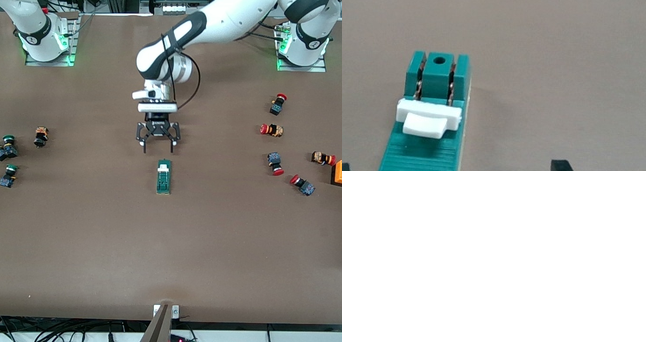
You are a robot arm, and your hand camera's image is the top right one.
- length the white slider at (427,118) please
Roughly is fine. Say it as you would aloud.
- four centimetres
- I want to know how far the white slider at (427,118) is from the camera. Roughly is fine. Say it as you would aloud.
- twenty centimetres
